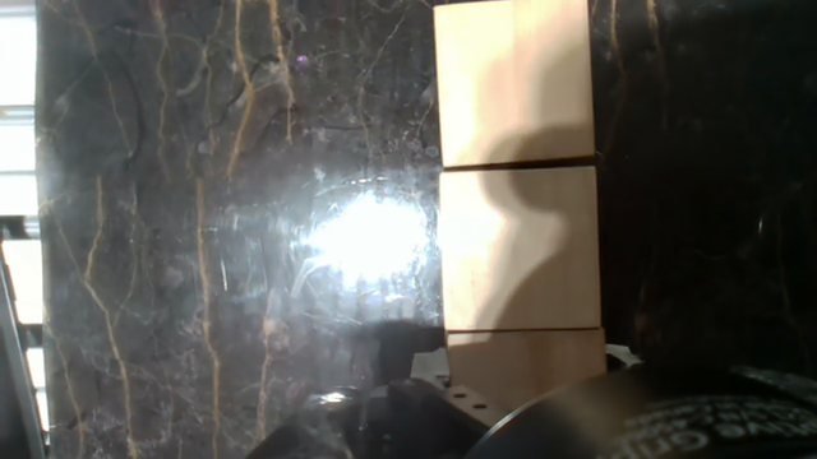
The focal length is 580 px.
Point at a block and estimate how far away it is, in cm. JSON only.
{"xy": [515, 84], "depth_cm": 18.0}
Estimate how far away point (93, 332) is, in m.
0.235
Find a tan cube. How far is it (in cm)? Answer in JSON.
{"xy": [512, 365], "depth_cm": 18.2}
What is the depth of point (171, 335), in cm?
23.4
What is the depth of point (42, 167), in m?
0.234
